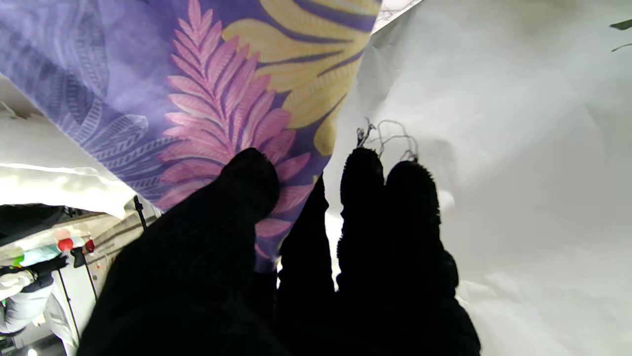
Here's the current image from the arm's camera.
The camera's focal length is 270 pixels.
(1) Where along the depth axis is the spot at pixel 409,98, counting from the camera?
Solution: The spot at pixel 409,98 sits about 24.9 in away.
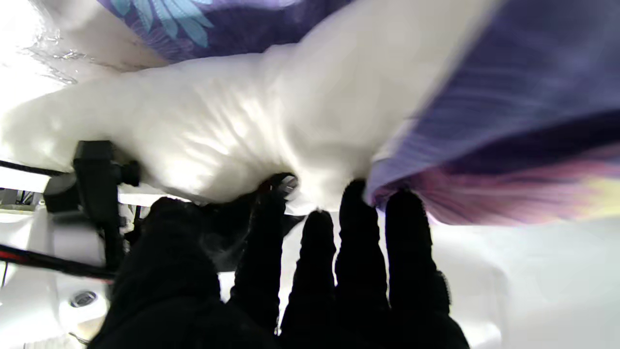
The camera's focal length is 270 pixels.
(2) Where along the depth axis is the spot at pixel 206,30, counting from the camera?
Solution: The spot at pixel 206,30 sits about 7.3 in away.
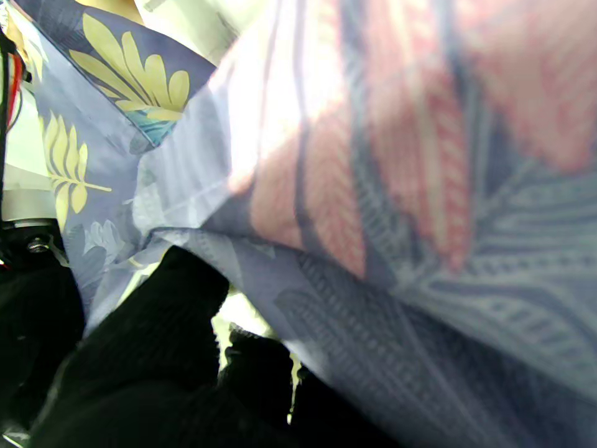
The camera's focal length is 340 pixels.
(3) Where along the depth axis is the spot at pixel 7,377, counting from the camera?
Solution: The spot at pixel 7,377 sits about 6.1 in away.
